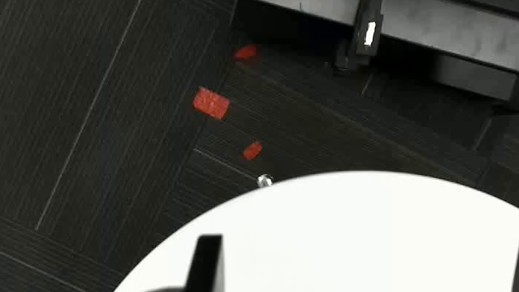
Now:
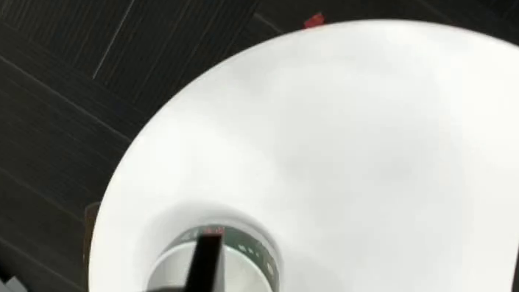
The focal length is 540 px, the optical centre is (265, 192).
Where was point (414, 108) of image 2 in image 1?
[371, 248]
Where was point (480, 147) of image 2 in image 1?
[440, 277]
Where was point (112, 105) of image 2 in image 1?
[58, 255]
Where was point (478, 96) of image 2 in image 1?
[429, 230]
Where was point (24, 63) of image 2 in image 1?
out of view
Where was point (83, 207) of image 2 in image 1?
out of view
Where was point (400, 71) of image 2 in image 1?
[352, 216]
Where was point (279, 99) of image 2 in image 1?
[239, 258]
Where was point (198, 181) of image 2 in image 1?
out of view
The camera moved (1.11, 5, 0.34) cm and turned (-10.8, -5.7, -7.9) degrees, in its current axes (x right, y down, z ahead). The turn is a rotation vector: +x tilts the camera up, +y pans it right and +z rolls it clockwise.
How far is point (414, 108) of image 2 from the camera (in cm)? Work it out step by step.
Same point in image 1: (371, 248)
Lens distortion: small
Corrected for the turn = (371, 248) rotated by (10.8, 5.7, 7.9) degrees = (426, 164)
Parallax in y = 164 - 108 = 56 px
Pixels from centre = 164 - 192 = -28 px
Depth = (focal length * move down - pixels from centre * move ahead) / parallax = (540 * 5 - (-28) * 0.34) / 56 = (2700 - (-9.52)) / 56 = 2709.52 / 56 = 48.4 cm
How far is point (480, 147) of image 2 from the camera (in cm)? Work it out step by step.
Same point in image 1: (440, 277)
Lens distortion: small
Corrected for the turn = (440, 277) rotated by (10.8, 5.7, 7.9) degrees = (491, 203)
Parallax in y = 203 - 147 = 56 px
Pixels from centre = 203 - 192 = 11 px
Depth = (focal length * move down - pixels from centre * move ahead) / parallax = (540 * 5 - 11 * 0.34) / 56 = (2700 - 3.74) / 56 = 2696.26 / 56 = 48.1 cm
